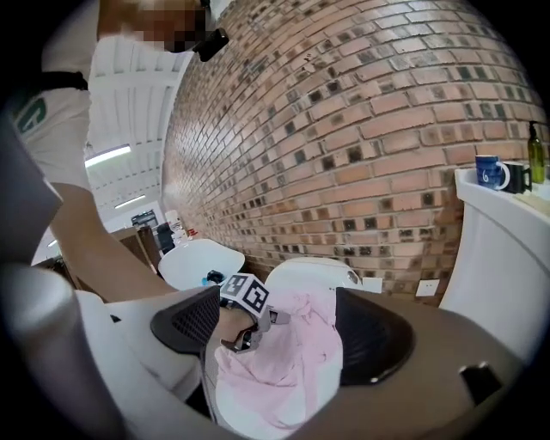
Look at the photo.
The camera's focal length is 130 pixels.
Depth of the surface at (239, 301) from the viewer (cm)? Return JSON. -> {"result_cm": 20.1}
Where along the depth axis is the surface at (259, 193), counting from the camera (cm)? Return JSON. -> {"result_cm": 70.4}
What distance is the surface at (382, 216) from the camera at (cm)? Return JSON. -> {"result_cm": 37.7}
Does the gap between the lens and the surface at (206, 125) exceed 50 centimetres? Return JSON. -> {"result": true}
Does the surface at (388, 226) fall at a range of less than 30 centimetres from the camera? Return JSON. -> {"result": false}
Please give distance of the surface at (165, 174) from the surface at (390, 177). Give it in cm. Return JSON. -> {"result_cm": 367.2}
